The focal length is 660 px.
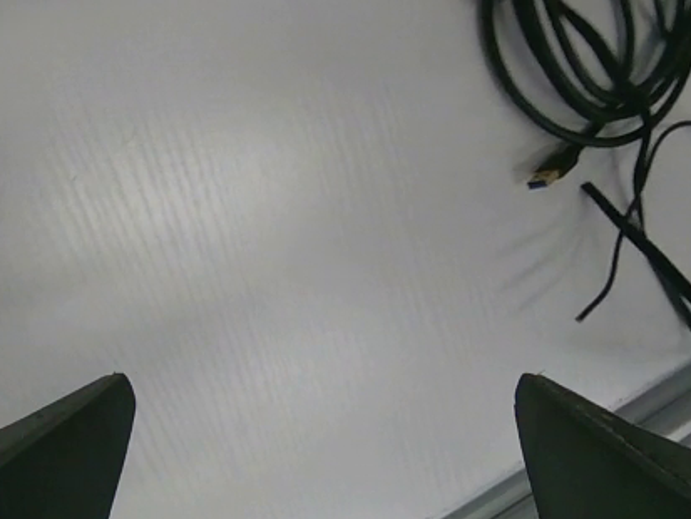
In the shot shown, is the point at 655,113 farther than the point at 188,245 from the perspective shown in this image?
Yes

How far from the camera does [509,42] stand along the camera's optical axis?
0.33 metres

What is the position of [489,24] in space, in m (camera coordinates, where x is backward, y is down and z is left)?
(-0.319, -0.110, -0.067)

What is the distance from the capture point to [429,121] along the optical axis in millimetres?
313

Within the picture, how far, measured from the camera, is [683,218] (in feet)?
1.33

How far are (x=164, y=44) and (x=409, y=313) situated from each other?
0.518ft

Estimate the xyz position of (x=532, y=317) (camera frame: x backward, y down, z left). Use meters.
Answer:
(-0.352, 0.031, -0.100)

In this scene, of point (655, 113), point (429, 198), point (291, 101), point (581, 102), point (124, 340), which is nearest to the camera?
point (124, 340)

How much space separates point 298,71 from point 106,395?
7.28 inches

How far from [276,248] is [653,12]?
0.26 meters

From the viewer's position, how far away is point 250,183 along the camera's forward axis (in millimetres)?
272

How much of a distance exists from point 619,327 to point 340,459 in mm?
192

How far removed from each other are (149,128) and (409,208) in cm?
12.2

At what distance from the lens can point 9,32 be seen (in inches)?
8.99

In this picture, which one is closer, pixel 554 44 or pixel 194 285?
pixel 194 285

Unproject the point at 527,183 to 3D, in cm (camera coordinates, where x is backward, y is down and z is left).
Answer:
(-33.6, -3.8, -9.1)

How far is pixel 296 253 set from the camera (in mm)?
284

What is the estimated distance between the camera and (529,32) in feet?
1.05

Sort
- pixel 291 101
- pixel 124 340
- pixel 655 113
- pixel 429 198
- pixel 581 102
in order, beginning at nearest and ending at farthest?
pixel 124 340
pixel 291 101
pixel 429 198
pixel 581 102
pixel 655 113

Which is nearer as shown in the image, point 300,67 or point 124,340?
point 124,340

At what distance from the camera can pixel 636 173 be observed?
1.242 feet

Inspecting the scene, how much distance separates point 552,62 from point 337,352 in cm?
17.2

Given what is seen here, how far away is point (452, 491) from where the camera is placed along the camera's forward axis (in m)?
0.33
